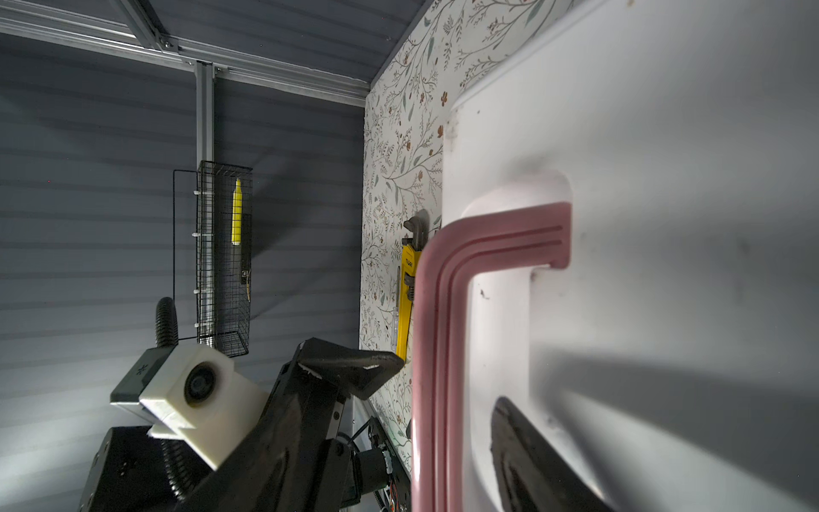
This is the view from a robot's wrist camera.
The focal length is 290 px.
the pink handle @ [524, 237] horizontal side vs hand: right
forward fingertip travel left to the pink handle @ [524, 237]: 0.7 in
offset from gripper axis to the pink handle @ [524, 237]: right: 1.6 in, then up: 2.0 in
